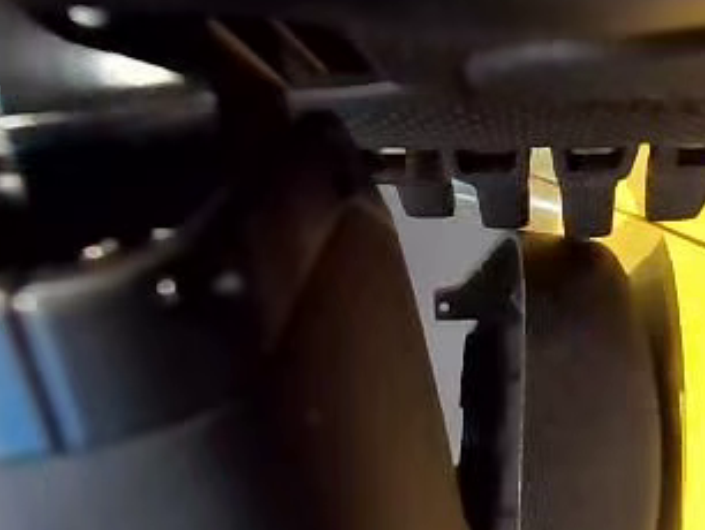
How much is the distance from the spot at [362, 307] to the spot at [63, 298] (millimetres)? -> About 25 millimetres
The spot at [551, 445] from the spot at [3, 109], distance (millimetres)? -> About 144 millimetres
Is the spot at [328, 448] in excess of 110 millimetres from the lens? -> No
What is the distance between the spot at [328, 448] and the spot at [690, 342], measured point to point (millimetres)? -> About 152 millimetres
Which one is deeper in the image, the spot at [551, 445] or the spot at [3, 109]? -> The spot at [551, 445]
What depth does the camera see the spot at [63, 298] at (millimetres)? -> About 51 millimetres
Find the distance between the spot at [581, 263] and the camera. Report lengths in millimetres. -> About 183 millimetres
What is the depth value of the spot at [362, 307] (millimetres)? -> About 66 millimetres
